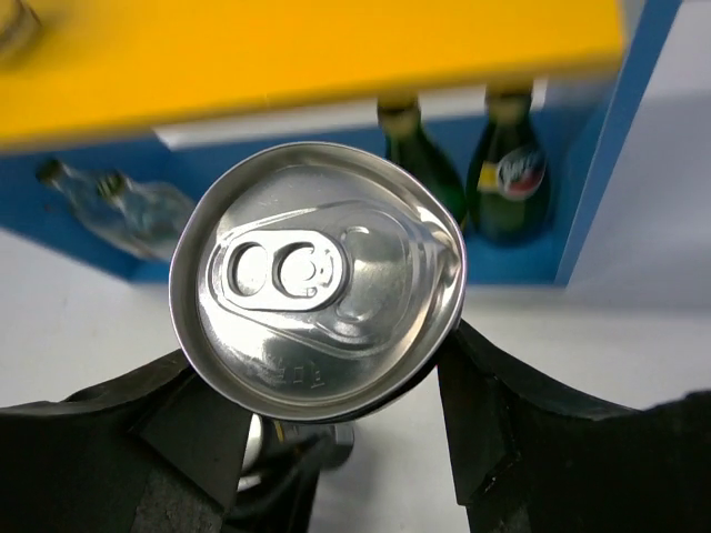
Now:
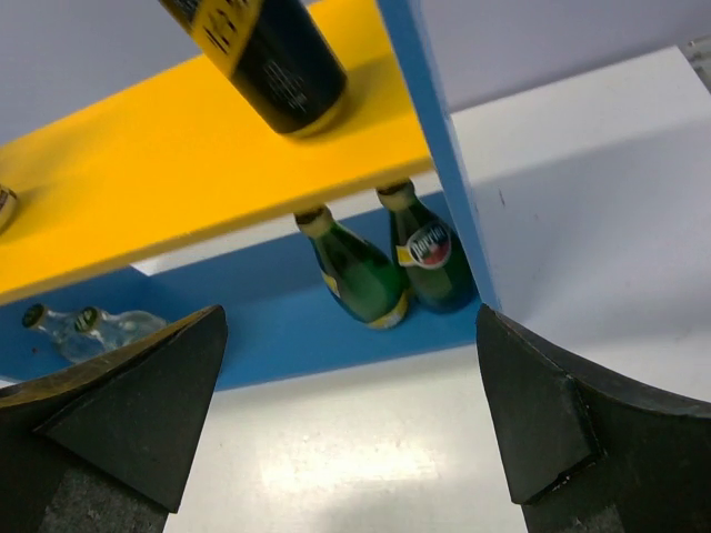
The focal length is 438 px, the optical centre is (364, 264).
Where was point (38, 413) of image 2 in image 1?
on the gripper
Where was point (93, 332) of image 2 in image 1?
[116, 201]
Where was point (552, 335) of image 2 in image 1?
[615, 293]
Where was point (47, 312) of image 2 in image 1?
[63, 168]
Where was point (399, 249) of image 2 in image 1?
[485, 167]
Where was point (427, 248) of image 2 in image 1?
[520, 171]
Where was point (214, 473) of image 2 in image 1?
hidden
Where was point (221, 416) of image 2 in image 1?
hidden
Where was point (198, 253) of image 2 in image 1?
[228, 132]
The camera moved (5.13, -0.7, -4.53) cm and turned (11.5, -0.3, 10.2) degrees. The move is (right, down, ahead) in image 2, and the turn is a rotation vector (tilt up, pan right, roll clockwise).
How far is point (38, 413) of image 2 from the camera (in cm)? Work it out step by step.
Match in image 1: it moves with the camera, so can't triangulate
Depth by eye ≈ 6.6 cm
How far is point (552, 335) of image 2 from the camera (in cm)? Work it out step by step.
Match in image 1: (615, 293)
Lens distortion: small
Without the rotation = (615, 293) rotated by (-11.5, 0.3, -10.2) degrees = (633, 336)
Parallax in x = 633 − 552 = 81 px
Pixels from centre = 633 − 364 = 269 px
Depth = (focal length × move right − pixels from centre × move ahead) / parallax = (438 × 5.13 − 269 × (-4.53)) / 81 = (2246.94 − (-1218.57)) / 81 = 3465.51 / 81 = 42.8 cm
